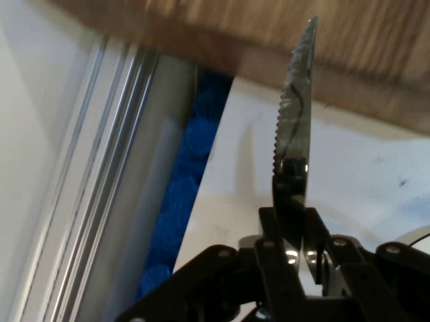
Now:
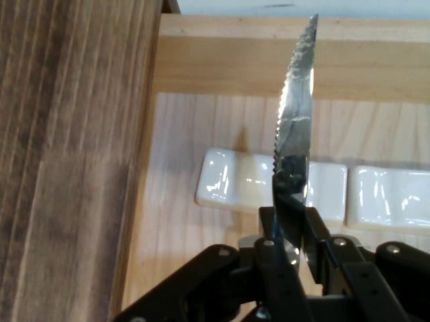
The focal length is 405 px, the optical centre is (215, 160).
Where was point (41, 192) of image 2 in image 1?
out of view
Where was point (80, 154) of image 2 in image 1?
out of view
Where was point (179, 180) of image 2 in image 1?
out of view
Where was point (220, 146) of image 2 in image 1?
out of view
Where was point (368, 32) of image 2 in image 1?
out of view
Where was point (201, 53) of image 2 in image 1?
out of view
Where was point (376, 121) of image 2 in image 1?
out of view
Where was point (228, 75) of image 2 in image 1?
out of view
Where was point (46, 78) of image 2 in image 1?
out of view
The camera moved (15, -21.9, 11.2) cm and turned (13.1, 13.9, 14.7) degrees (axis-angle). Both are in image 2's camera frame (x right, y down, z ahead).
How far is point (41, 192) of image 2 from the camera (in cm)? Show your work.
Match in image 1: out of view, so can't triangulate
Depth ~ 21.2 cm
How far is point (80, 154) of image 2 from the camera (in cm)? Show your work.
Match in image 1: out of view, so can't triangulate
Depth ~ 21.5 cm
